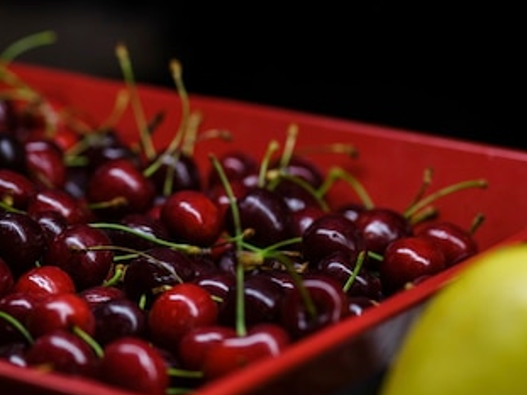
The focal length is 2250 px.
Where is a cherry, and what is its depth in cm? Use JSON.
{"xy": [243, 350], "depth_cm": 70.9}
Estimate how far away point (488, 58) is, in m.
1.125
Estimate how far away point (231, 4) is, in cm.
120.7
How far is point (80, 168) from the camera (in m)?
0.918
